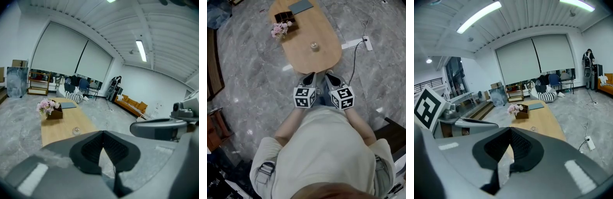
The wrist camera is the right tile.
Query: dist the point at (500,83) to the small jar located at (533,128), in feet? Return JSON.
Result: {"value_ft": 7.9}
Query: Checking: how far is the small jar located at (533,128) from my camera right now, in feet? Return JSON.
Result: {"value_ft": 1.4}
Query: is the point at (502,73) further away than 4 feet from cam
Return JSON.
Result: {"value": true}
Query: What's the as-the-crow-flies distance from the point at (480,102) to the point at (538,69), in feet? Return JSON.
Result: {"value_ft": 10.4}
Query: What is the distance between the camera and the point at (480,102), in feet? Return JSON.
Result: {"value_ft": 9.2}
